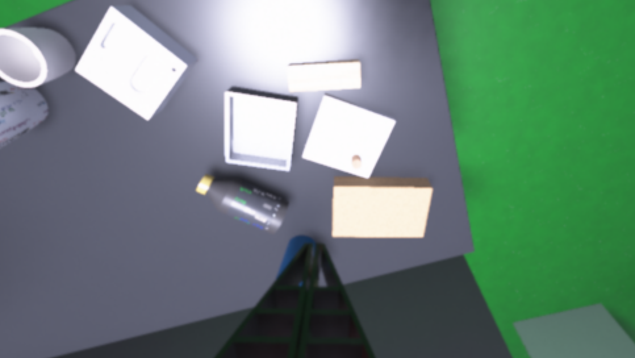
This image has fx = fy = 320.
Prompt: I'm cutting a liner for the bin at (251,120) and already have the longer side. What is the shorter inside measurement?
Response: approx. 9 cm

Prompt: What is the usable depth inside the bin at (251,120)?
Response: approx. 3 cm

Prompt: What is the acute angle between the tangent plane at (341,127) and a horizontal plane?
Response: approx. 0 degrees

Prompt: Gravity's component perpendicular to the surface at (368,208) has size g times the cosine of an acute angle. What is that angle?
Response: approx. 0 degrees

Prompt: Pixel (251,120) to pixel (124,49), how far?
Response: approx. 18 cm

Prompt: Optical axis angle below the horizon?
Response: approx. 58 degrees

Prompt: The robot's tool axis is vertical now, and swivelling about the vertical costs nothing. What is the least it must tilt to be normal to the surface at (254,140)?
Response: approx. 0 degrees

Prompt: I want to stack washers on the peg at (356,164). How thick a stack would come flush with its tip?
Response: approx. 2 cm

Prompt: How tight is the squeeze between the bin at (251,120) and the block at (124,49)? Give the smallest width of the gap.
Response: approx. 5 cm

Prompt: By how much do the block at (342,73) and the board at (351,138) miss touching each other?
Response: approx. 1 cm

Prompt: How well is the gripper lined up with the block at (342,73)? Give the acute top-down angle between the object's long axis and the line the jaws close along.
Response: approx. 4 degrees

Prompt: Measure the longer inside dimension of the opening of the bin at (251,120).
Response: approx. 10 cm

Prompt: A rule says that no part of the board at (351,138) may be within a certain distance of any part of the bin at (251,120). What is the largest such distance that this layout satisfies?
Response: approx. 2 cm

